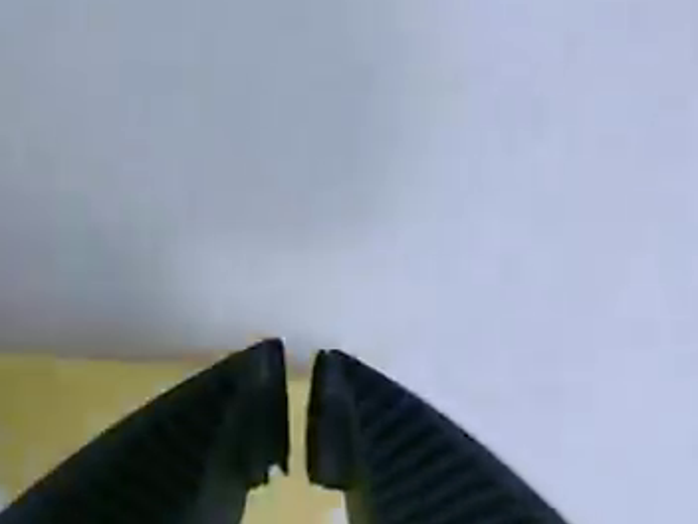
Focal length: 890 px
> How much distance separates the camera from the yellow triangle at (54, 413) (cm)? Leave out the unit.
14.0
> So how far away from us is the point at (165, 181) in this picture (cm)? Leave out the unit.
13.9
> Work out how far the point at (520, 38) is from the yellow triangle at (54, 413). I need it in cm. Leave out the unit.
9.7
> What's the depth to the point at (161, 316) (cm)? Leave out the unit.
14.2
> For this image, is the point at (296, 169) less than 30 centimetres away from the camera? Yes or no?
yes
